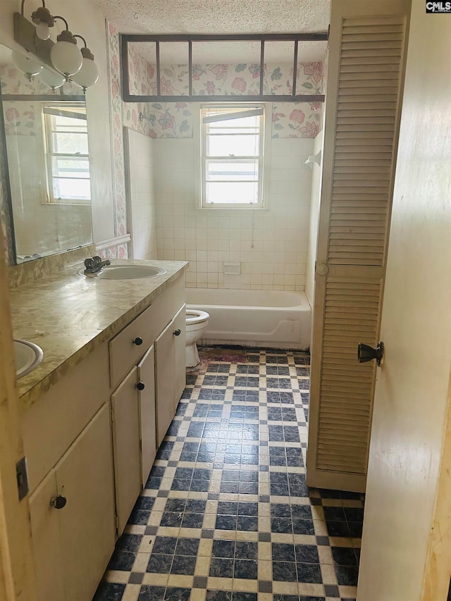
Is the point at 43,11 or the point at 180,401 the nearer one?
the point at 43,11

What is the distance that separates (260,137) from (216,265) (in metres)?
1.31

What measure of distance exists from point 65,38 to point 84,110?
56 centimetres

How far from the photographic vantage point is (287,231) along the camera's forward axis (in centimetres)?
427

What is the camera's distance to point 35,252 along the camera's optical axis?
2059mm

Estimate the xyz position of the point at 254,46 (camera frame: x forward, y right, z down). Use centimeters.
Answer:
(348, 23, -203)

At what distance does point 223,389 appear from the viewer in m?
3.02

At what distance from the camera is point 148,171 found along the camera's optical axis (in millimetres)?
4039

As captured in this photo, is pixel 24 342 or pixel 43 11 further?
pixel 43 11

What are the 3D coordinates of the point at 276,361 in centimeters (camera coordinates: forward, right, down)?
(358, 42, 50)

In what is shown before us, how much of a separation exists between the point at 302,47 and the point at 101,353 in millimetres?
3156

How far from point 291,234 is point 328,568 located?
10.4 ft

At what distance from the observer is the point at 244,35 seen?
124 inches

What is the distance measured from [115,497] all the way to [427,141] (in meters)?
1.44

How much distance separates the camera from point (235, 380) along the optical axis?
319 centimetres

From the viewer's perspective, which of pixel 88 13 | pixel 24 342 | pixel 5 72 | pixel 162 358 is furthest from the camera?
pixel 88 13

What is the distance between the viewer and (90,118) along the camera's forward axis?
2.66 metres

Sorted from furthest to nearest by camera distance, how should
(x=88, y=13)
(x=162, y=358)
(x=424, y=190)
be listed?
(x=88, y=13) > (x=162, y=358) > (x=424, y=190)

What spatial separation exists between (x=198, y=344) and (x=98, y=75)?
2.23 meters

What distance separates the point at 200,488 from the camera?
1986 millimetres

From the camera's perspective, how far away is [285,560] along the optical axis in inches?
62.7

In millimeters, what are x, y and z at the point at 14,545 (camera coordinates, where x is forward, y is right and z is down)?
(559, -271, 315)

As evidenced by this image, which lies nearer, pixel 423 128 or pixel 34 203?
pixel 423 128
